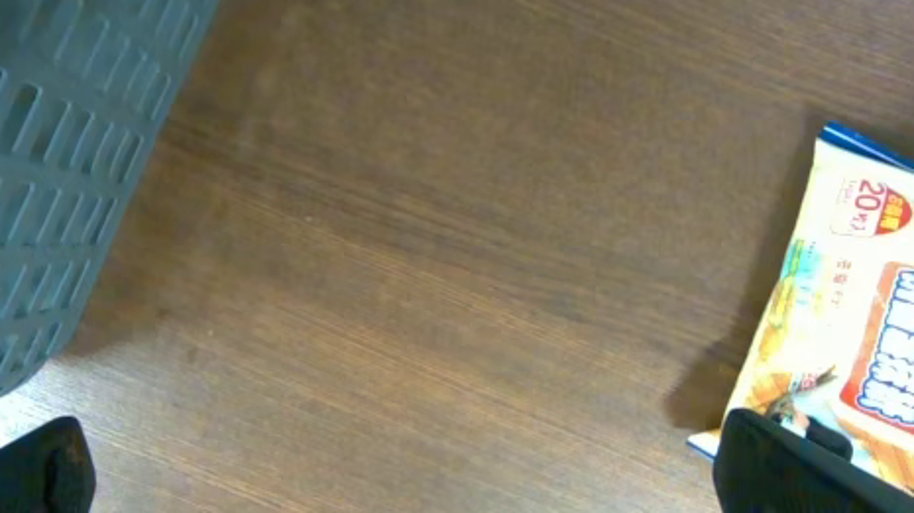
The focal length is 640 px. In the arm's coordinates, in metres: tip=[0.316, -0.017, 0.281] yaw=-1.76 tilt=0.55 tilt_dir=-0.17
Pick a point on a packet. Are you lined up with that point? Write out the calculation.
Packet: at (885, 362)
Going straight down, the gripper lands at: (409, 324)
Offset right in the image ≈ 0.269 m
Offset up in the image ≈ -0.018 m
Image right, in the arm's axes = (cos(yaw), sin(yaw)) = (cos(-1.76), sin(-1.76)) = (-0.188, -0.982)
Image up, in the arm's axes = (-sin(yaw), cos(yaw)) = (0.982, -0.188)
Move = offset right * image right + offset up * image up = 0.269 * (-0.188, -0.982) + (-0.018) * (0.982, -0.188) = (-0.068, -0.261) m
Target = tip + move = (0.316, -0.017) + (-0.068, -0.261) = (0.248, -0.278) m
Distance to move = sqrt((-0.068)^2 + (-0.261)^2) = 0.270 m
Lined up (within 0.02 m)? 0.270 >= 0.02, so no
